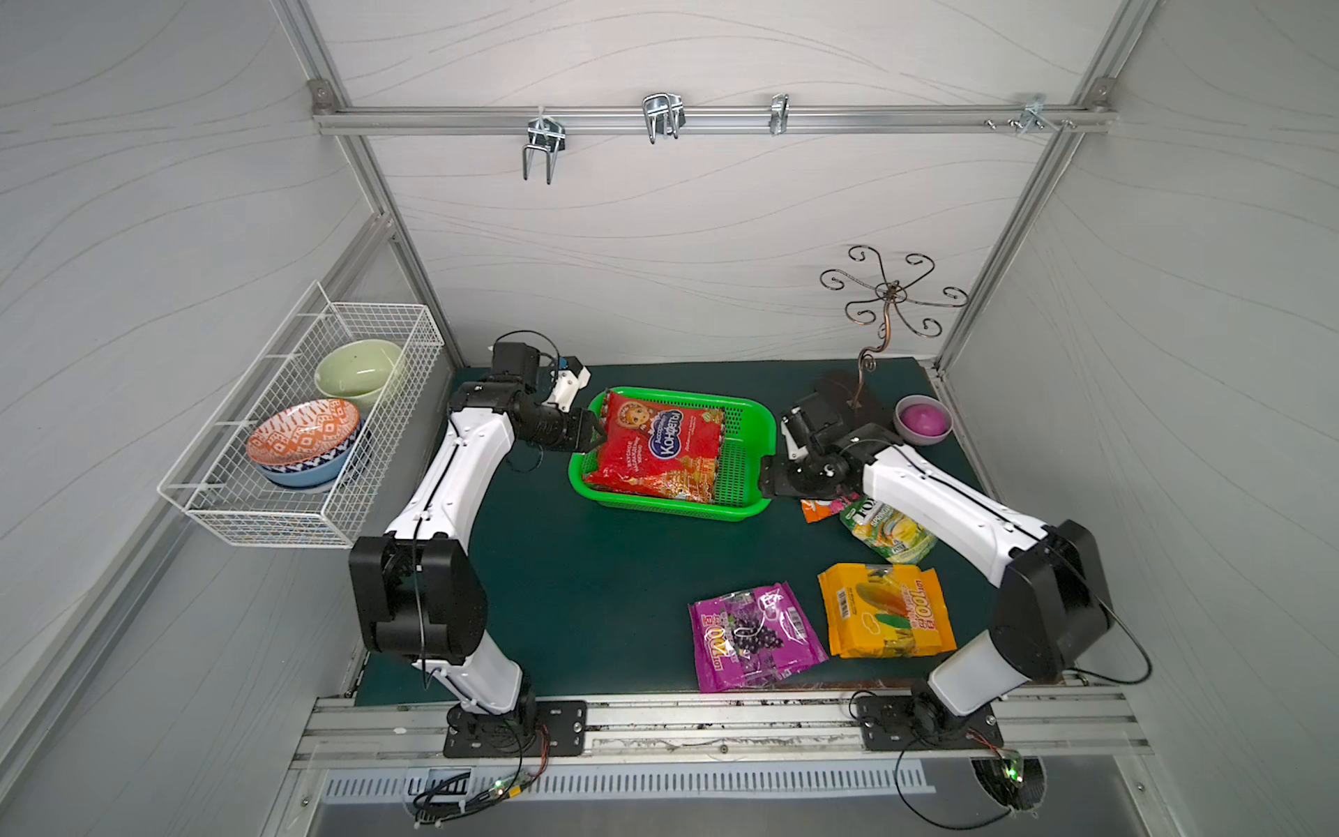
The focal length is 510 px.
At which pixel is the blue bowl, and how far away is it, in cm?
(322, 469), 57.9 cm
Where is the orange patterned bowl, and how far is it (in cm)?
(302, 432), 64.8 cm
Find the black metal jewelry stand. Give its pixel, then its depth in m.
(890, 294), 0.912 m
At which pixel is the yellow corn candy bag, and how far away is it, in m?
(873, 610), 0.810 m
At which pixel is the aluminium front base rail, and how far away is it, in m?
(377, 728), 0.763 m
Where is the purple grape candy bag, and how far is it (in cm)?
(756, 637), 78.5 cm
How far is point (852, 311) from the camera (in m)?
0.862
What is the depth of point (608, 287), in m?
1.094
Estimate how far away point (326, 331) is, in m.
0.765
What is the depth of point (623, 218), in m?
0.985
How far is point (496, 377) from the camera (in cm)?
67.7
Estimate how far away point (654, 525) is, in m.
0.957
